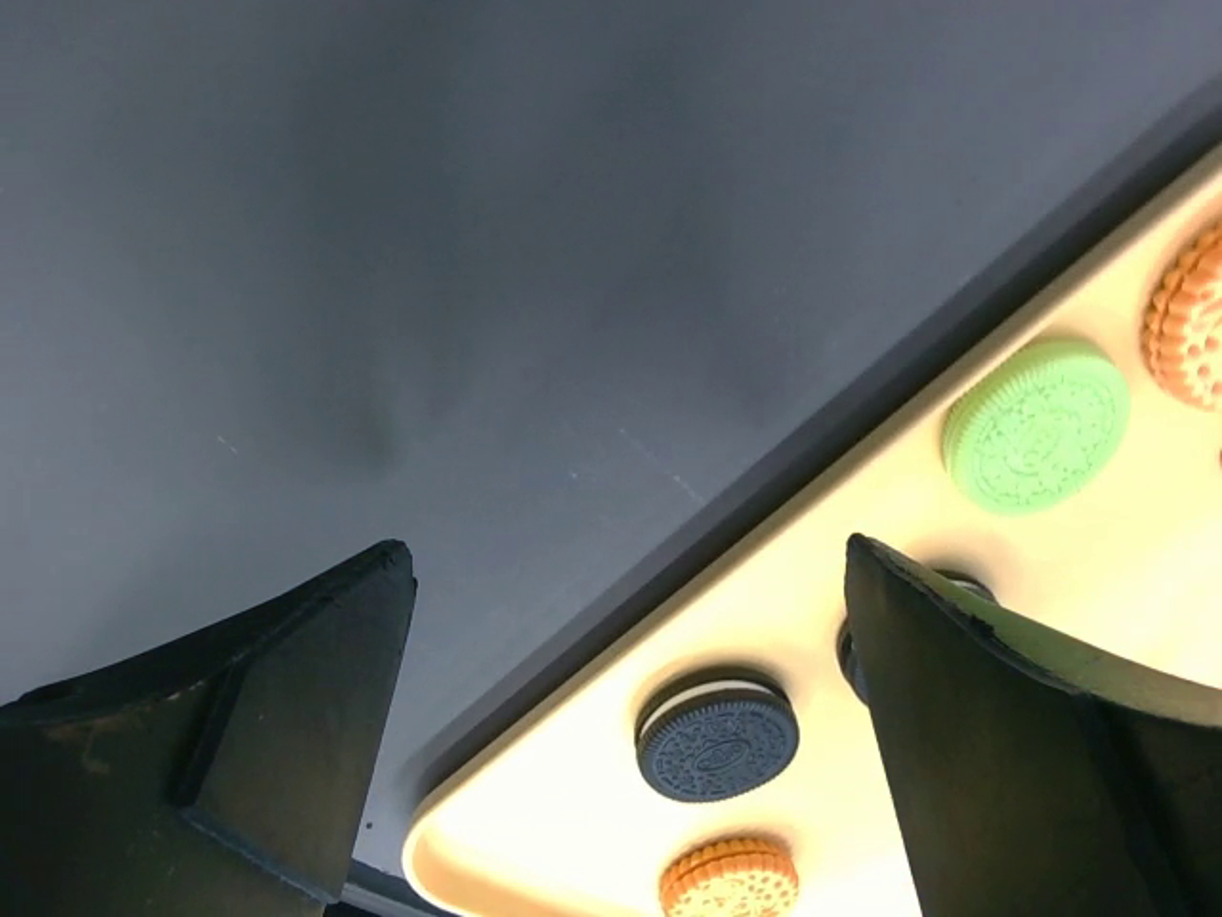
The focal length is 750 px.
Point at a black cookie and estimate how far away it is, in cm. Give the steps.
Position in the image: (718, 736)
Edges: (638, 739), (797, 739)
Apparent size = 797 - 638 = 159 px
Real size ≈ 4.5 cm
Distance = focal length * real size / apparent size = 750 * 4.5 / 159 = 21.2 cm
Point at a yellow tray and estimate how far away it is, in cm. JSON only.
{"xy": [548, 826], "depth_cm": 23.1}
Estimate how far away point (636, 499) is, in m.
0.177
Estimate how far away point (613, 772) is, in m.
0.223
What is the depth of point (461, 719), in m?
0.207
